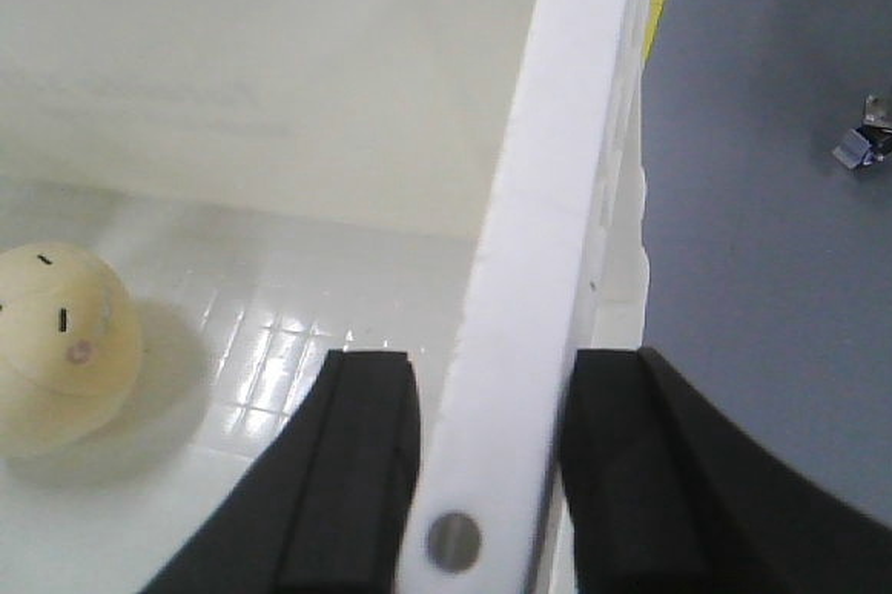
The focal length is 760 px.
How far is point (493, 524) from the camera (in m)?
0.09
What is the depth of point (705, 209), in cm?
134.7
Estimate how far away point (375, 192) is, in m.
0.34
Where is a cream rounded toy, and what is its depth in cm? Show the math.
Pixel: (69, 326)
Edges: (71, 246), (71, 439)
Apparent size = 439 - 246 = 193 px
Physical size ~ 7.7 cm
Distance from the camera = focal length * physical size / apparent size = 760 * 7.7 / 193 = 30.3 cm
